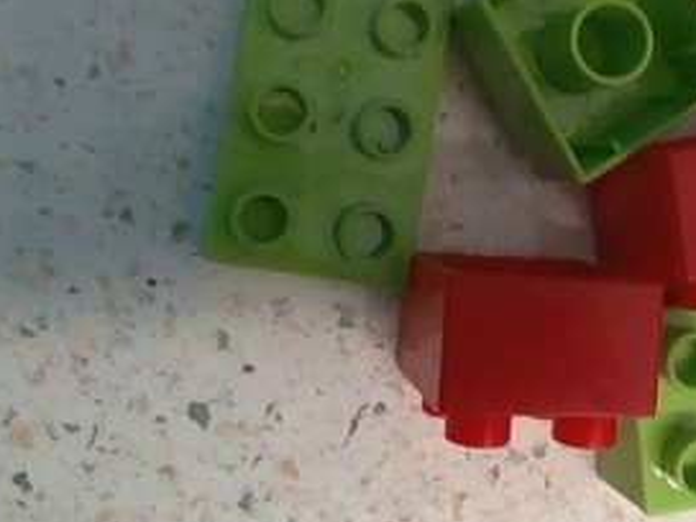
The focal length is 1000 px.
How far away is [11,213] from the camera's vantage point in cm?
15.5

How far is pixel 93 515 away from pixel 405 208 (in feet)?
0.220

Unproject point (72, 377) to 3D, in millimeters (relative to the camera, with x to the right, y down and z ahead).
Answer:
(-42, 17, 158)

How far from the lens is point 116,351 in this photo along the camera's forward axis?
0.159m

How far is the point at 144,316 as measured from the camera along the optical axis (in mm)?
159

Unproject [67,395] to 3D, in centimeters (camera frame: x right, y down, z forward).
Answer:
(-4.2, 2.0, 15.8)

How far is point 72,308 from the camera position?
0.515ft

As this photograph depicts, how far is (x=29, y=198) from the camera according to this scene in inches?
6.09

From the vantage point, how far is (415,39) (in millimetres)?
150

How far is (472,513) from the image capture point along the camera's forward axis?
0.553 ft

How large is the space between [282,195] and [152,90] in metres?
0.029

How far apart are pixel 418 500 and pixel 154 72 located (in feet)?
0.265

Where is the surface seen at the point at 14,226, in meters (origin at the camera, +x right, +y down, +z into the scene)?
(-0.050, -0.006, 0.155)

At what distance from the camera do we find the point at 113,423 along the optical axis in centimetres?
15.9

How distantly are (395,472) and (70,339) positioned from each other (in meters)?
0.055

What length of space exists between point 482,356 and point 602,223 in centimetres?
4.1

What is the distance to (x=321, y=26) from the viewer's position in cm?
14.5
